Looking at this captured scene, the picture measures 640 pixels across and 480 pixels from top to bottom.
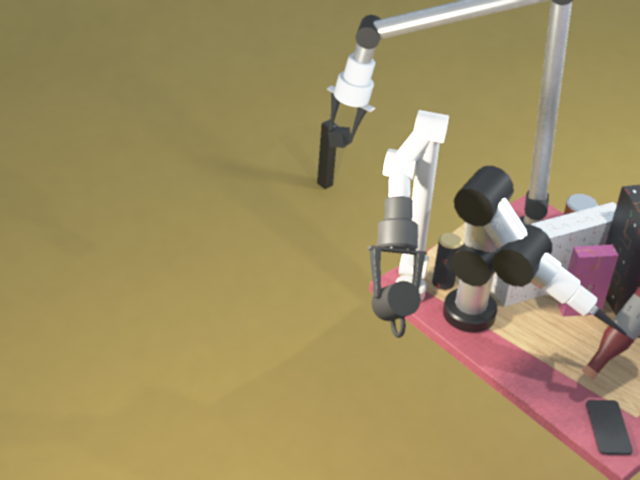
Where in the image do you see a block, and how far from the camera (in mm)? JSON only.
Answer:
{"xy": [339, 137], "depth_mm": 2751}

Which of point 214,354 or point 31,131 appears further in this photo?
point 31,131

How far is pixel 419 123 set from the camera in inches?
87.14

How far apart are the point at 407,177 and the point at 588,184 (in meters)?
1.954

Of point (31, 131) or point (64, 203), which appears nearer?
point (64, 203)

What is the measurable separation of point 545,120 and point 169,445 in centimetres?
129.7

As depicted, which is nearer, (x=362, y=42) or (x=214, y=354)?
(x=362, y=42)

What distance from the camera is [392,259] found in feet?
12.137

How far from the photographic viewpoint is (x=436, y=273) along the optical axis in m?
2.638

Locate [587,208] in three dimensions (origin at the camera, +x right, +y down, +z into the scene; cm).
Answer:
(63.3, -7.5, 275.0)

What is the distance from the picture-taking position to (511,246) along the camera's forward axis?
7.647 feet

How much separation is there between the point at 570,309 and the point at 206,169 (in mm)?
1737

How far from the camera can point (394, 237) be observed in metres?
2.232

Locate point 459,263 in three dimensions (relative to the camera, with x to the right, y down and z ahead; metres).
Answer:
(0.296, 0.050, 2.466)

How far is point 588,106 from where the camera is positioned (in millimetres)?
4462

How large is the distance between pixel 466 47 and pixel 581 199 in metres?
2.087

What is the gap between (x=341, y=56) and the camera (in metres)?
4.630

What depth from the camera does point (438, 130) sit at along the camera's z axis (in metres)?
2.209

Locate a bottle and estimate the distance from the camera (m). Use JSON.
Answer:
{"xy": [616, 338], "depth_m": 2.364}
